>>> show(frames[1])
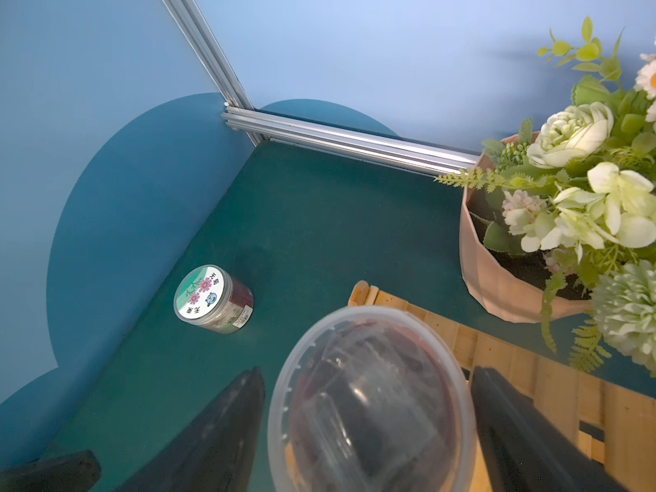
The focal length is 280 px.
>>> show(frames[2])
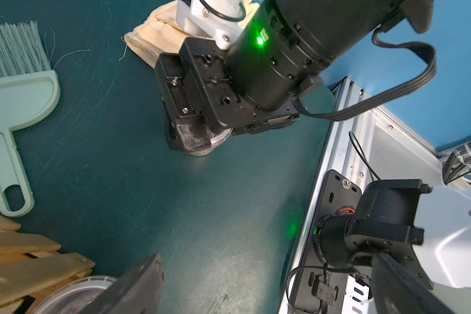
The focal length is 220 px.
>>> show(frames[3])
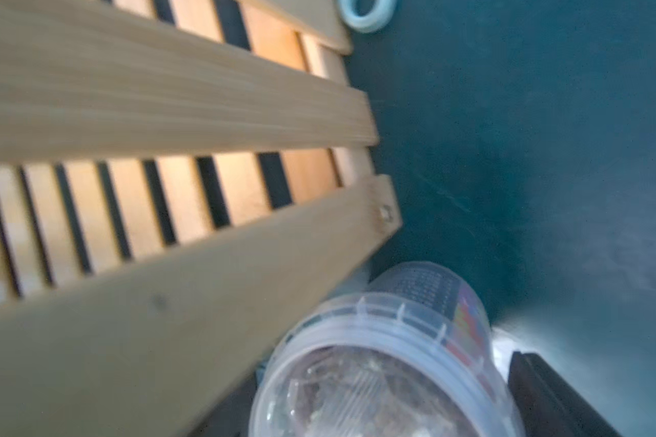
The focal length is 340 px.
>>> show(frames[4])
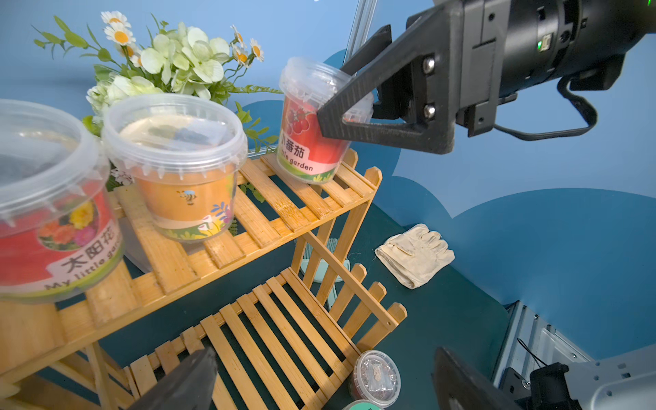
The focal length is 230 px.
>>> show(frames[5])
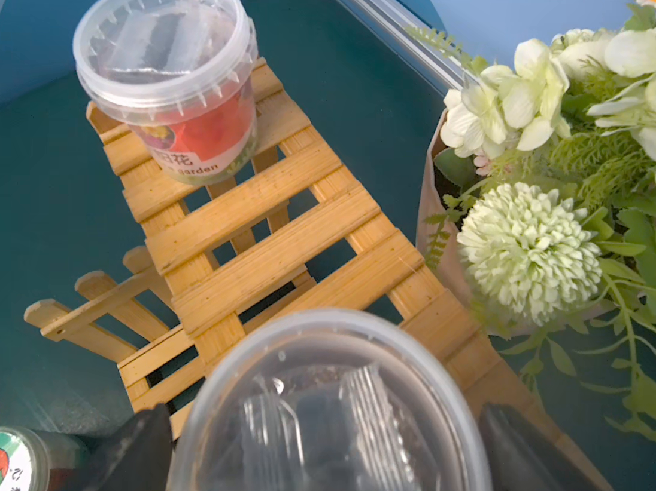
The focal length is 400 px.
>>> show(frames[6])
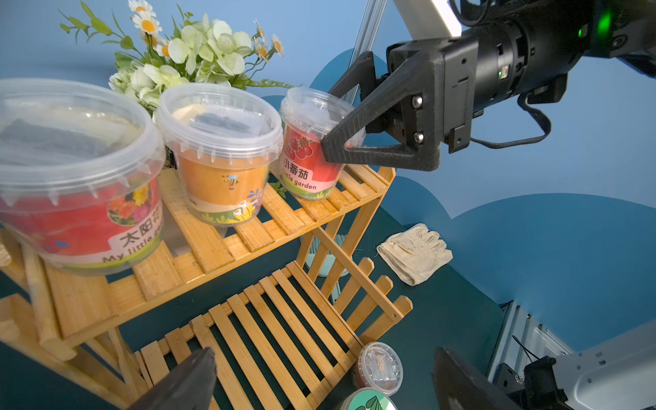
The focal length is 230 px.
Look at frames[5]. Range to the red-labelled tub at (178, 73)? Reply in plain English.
Maybe 0.149 m.
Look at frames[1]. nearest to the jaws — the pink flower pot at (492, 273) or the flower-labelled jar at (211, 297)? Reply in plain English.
Pretty sure it's the pink flower pot.
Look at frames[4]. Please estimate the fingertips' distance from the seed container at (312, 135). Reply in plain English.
Around 0.121 m to the seed container at (312, 135).
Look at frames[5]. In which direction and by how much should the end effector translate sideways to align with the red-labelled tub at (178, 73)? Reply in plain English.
Looks like 0.053 m to the left.
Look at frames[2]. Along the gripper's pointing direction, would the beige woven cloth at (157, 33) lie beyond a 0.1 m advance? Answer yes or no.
Yes.
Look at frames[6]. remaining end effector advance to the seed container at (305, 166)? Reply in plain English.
0.114 m or so.
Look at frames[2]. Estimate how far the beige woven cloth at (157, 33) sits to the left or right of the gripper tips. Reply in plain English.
That's 0.148 m to the left.
